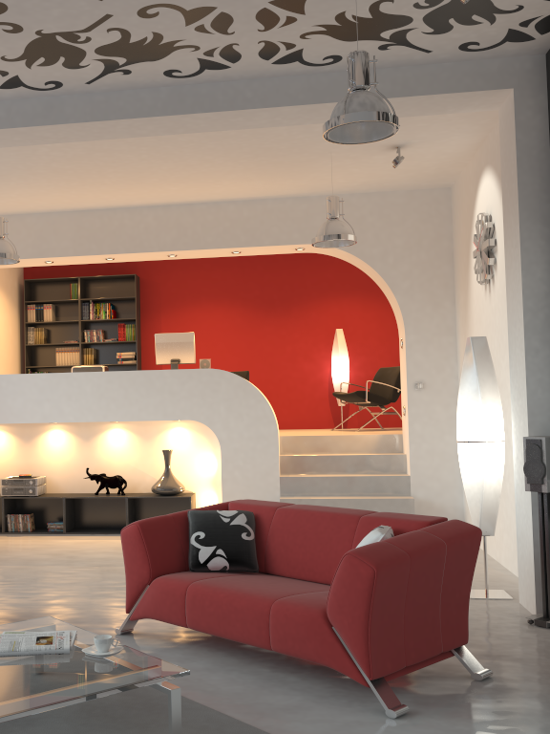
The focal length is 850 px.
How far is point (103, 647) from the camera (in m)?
3.575
